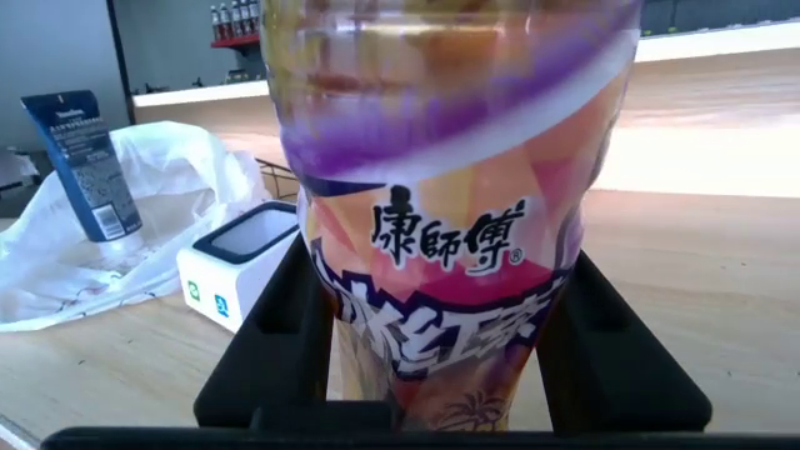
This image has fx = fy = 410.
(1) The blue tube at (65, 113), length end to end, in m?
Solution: Estimated 0.170m.
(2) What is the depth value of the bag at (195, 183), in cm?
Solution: Estimated at 58.4cm.
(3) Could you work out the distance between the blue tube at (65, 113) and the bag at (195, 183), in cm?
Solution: roughly 17.0cm
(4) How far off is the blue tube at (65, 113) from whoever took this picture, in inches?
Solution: Approximately 17.5in.
